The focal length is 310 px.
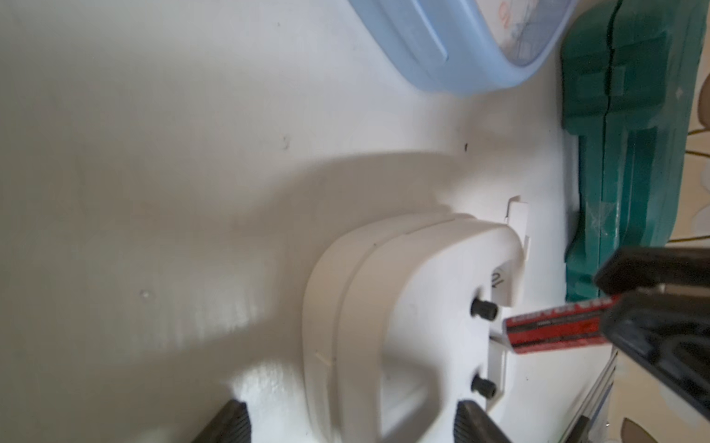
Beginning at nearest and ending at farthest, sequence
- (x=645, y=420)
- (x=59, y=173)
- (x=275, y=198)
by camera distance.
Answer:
1. (x=59, y=173)
2. (x=275, y=198)
3. (x=645, y=420)

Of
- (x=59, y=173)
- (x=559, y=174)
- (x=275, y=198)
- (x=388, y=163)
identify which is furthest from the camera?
(x=559, y=174)

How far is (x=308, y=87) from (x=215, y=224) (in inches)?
1.81

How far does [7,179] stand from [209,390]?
65 mm

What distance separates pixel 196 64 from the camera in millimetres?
75

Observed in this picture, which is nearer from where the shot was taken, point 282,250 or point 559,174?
point 282,250

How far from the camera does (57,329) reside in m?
0.065

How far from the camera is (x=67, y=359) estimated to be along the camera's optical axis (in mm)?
66

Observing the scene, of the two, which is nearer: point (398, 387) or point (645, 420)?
point (398, 387)

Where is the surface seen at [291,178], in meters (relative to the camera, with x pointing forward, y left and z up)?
(0.095, 0.019, 0.012)

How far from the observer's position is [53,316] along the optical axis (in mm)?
64

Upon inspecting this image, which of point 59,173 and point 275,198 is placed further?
point 275,198

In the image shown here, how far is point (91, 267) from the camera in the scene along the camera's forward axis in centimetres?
6.8

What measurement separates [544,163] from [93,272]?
0.255m

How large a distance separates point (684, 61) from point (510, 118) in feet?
0.511

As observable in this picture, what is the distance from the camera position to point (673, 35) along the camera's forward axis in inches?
7.38

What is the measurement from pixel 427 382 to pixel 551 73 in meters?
0.217

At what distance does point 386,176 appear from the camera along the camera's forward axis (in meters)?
0.119

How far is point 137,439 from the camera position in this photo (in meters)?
0.076

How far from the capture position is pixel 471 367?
0.353 feet

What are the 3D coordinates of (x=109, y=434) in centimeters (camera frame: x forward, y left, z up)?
(7.2, 6.0, -4.9)

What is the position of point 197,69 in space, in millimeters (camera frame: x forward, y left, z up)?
(76, 37, 34)
